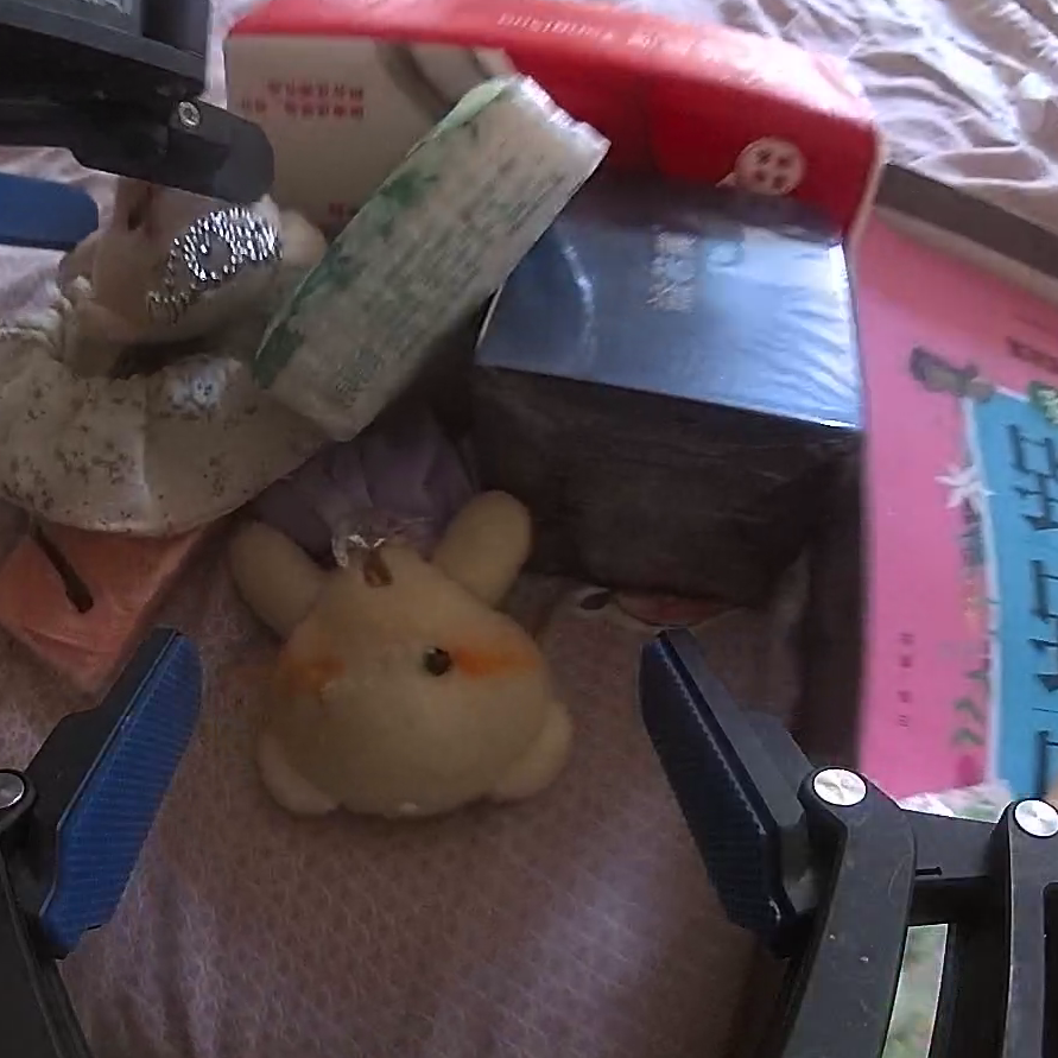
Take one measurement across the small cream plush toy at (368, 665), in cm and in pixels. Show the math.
True span ≈ 5.1 cm
Opposite edges: (273, 679), (533, 642)
Apparent span = sqrt((533 - 273)^2 + (679 - 642)^2) = 263 px
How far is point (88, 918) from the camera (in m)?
0.06
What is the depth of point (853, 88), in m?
0.16
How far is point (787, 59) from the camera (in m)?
0.17
